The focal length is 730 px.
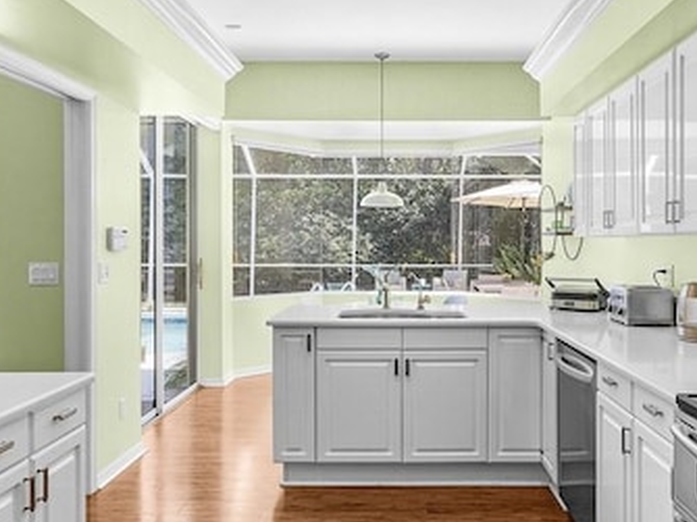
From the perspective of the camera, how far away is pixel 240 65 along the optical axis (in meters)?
5.58

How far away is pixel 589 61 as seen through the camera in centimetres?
388

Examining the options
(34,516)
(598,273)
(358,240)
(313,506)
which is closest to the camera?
(34,516)

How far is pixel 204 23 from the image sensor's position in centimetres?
463

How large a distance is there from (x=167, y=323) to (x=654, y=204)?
4.24 m

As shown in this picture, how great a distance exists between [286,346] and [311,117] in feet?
7.39

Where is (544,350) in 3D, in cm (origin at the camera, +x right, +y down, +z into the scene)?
(106, 48, 384)

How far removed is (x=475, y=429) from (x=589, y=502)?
1068mm

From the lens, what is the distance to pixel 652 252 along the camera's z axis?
3.95 metres

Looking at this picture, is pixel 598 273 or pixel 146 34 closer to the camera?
pixel 146 34

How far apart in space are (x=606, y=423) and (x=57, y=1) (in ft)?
8.61

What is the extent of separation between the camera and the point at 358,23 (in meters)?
4.58

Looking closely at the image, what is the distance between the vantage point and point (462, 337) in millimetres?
3957

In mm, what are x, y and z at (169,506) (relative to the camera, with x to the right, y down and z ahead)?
(-890, 1246, 3880)

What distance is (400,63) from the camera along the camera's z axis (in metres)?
5.57

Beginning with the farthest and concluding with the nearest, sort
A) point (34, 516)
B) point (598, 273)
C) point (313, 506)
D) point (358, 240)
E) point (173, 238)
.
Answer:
1. point (358, 240)
2. point (173, 238)
3. point (598, 273)
4. point (313, 506)
5. point (34, 516)

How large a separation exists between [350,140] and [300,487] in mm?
4475

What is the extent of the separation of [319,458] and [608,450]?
181cm

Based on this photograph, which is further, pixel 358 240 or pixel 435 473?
pixel 358 240

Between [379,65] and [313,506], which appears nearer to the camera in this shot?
[313,506]

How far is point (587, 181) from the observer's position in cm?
444

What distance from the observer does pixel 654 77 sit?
3.23m

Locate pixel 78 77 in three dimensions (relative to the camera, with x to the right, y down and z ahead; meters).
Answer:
(-1.41, -0.97, 4.07)
